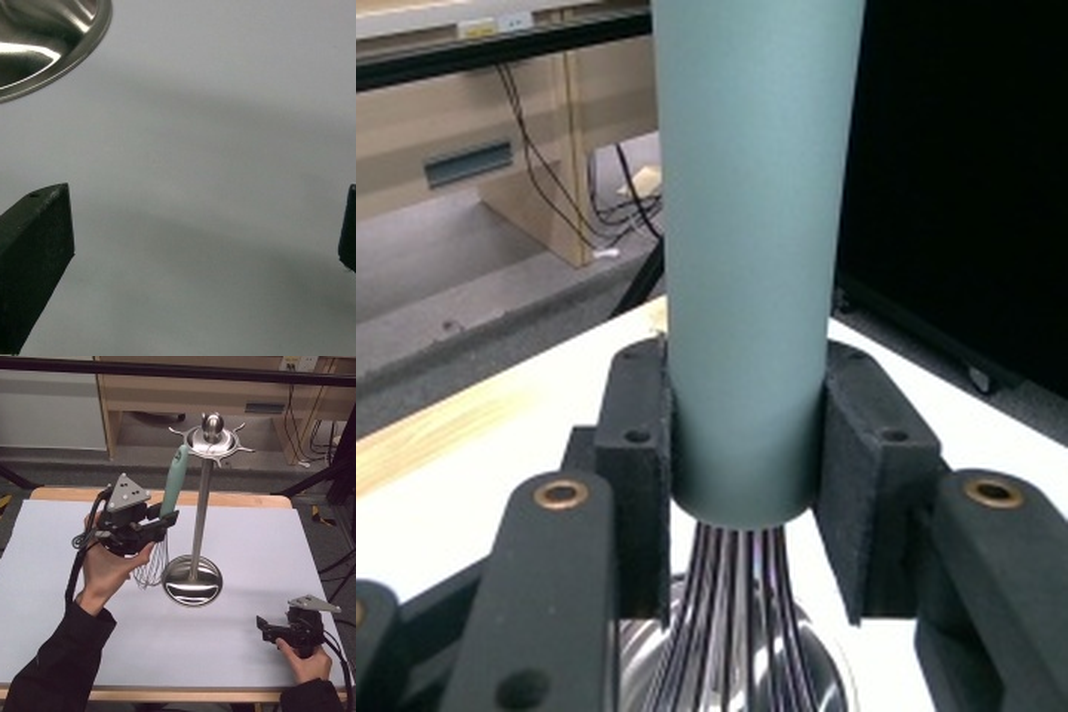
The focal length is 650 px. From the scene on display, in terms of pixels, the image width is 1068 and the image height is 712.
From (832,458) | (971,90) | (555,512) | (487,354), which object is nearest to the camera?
(555,512)

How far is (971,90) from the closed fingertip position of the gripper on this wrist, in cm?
115.5

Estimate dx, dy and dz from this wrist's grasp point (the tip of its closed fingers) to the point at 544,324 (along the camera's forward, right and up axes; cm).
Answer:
(149.0, -42.7, 8.6)

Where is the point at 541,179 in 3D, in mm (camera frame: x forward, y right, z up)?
(1606, -433, 447)

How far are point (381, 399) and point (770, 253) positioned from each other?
1487 millimetres

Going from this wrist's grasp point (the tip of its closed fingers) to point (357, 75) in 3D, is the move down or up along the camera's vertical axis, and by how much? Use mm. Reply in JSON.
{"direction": "up", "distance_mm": 411}

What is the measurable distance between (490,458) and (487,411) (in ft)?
0.204

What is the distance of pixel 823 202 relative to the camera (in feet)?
0.272

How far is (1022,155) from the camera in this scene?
1.080 meters

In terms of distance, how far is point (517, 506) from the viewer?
6.8 centimetres

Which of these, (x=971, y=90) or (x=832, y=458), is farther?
(x=971, y=90)

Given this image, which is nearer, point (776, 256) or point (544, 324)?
point (776, 256)

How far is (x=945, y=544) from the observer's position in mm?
71

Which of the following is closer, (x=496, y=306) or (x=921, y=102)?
(x=921, y=102)

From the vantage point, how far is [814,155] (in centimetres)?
7.9

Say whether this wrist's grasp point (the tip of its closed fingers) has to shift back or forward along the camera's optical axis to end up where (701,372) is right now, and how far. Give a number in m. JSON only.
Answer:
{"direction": "back", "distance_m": 0.024}

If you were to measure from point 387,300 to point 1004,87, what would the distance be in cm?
147.0

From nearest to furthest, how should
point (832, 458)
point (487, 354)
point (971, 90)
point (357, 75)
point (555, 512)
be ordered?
point (555, 512) < point (832, 458) < point (357, 75) < point (971, 90) < point (487, 354)

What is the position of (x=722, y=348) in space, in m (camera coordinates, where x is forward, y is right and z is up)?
(0.087, 0.001, 0.001)

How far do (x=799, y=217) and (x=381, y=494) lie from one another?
17.33 inches

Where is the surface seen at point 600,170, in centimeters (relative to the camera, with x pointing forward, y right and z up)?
(193.4, -33.9, 56.2)

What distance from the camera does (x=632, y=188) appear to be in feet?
6.429

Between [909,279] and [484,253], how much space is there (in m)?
1.178

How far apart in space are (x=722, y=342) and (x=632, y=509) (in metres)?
0.025

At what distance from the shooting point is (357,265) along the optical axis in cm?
176.4

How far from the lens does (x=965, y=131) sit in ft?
3.705

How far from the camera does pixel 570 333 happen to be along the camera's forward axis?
1.576 metres
